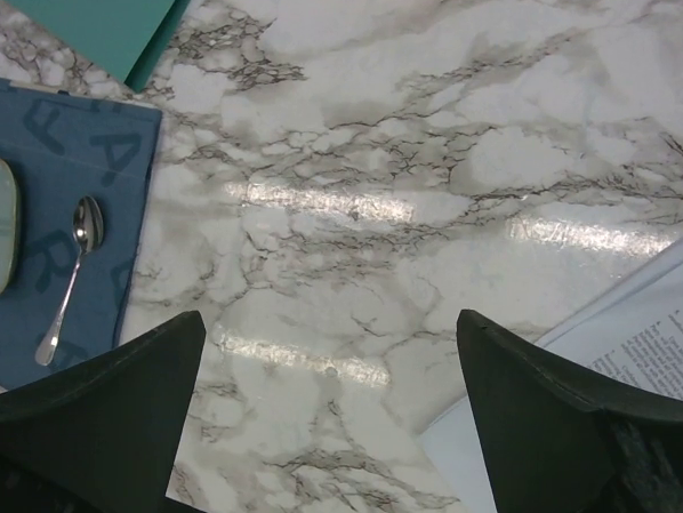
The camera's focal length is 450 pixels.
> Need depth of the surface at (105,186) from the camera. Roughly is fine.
40 cm.
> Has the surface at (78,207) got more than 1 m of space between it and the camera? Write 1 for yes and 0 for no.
0
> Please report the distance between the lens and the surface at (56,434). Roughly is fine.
7 cm.
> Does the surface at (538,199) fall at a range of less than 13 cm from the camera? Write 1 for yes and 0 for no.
0
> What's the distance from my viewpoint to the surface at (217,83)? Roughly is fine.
38 cm.
